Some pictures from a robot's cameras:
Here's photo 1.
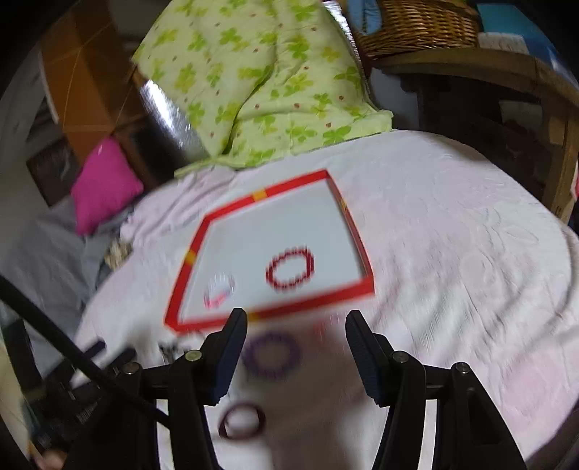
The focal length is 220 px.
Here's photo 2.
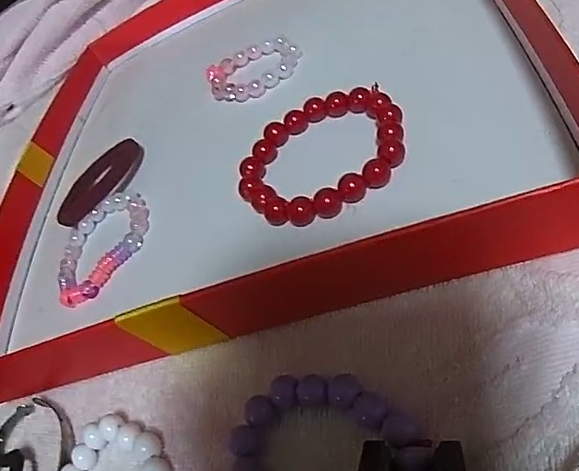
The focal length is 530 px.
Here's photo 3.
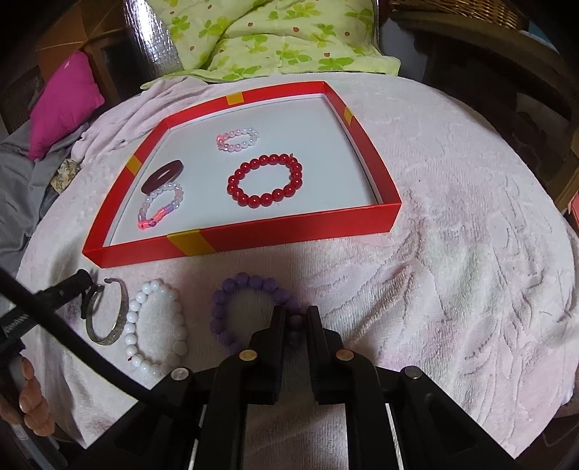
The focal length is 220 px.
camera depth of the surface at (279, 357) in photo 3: 7.9 centimetres.
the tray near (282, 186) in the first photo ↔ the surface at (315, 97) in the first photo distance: 51.6 centimetres.
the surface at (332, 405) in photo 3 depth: 9.6 centimetres.
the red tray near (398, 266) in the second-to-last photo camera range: 13.7 centimetres.
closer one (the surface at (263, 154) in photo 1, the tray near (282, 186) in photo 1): The tray near (282, 186) in photo 1.
